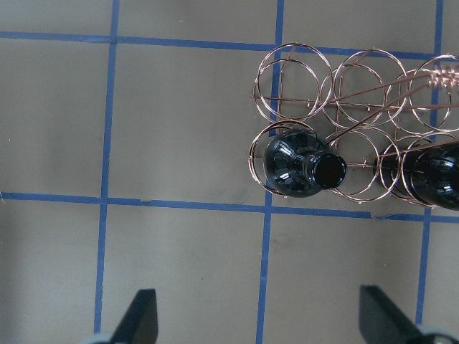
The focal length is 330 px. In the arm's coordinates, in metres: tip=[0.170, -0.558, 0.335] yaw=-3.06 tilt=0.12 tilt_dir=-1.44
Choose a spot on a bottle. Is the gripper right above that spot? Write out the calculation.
Bottle: pixel (302, 168)
Going straight down, the gripper lands at: (242, 218)
Offset right in the picture ≈ 0.047 m
Offset up in the picture ≈ 0.065 m
Picture right, in the arm's axes = (cos(yaw), sin(yaw)) = (cos(-3.06), sin(-3.06)) = (-0.997, -0.082)
Picture up, in the arm's axes = (-sin(yaw), cos(yaw)) = (0.082, -0.997)
Move = offset right · picture right + offset up · picture up = 0.047 · (-0.997, -0.082) + 0.065 · (0.082, -0.997) = (-0.042, -0.069) m
New position = tip + move = (0.170, -0.558) + (-0.042, -0.069) = (0.128, -0.627) m
Distance to move = √((-0.042)² + (-0.069)²) = 0.081 m
Lined up (within 0.02 m)? 0.081 ≥ 0.02, so no
